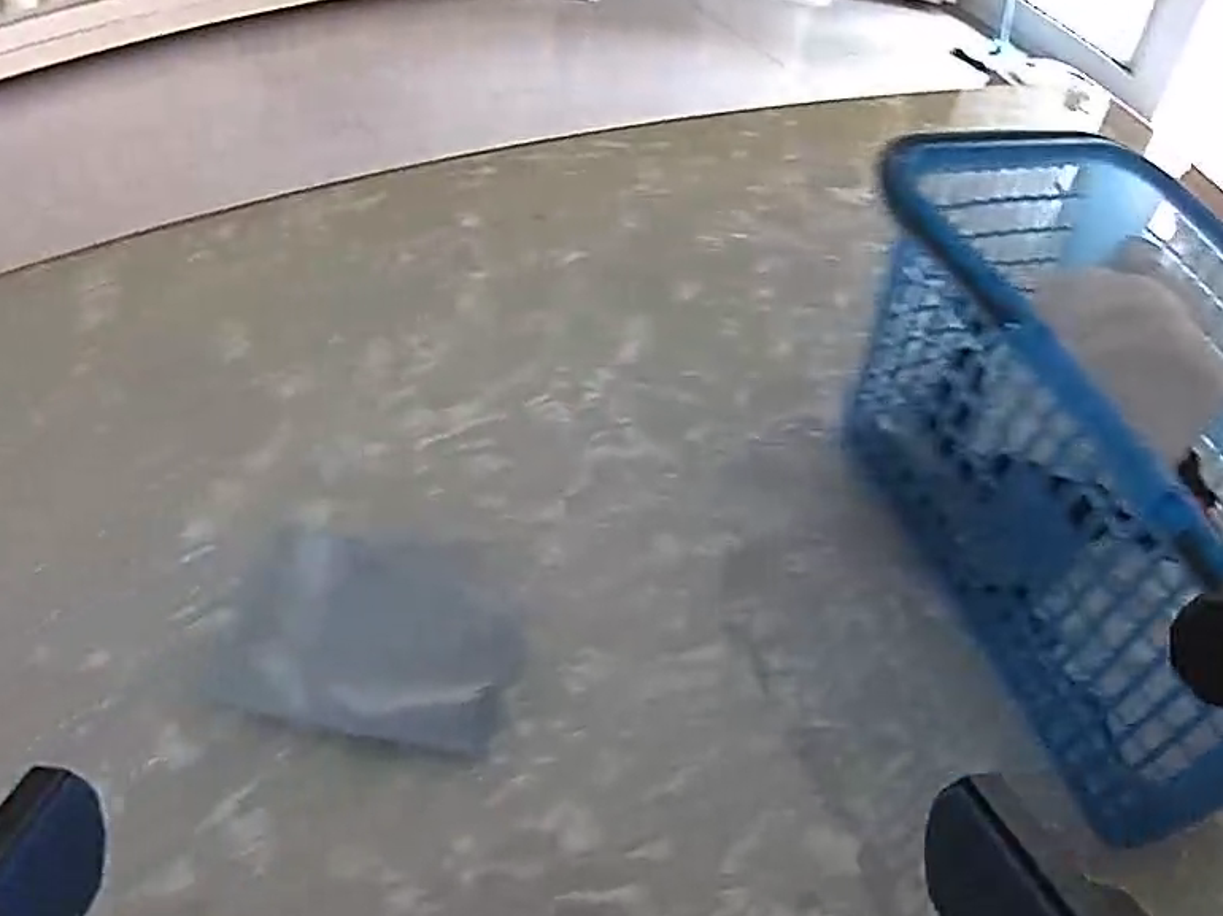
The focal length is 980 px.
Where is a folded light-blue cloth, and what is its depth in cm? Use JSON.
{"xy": [367, 642], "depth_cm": 31.7}
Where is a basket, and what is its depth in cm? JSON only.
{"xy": [999, 408], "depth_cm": 29.5}
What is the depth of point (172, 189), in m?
1.172
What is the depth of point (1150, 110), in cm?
159.5
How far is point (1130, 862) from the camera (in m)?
0.278
